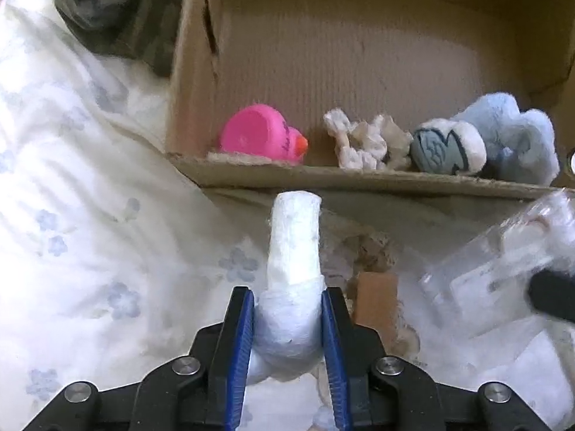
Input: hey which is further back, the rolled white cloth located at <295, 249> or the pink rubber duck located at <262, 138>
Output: the pink rubber duck
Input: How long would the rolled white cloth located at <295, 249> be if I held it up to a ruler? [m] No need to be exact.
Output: about 0.07m
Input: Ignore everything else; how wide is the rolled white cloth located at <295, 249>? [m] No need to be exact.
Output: about 0.02m
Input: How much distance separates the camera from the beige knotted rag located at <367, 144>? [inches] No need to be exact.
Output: about 8in
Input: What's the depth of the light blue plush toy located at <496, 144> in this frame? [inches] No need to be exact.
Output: about 8in
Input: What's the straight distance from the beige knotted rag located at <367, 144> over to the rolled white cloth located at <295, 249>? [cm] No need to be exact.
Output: about 11cm
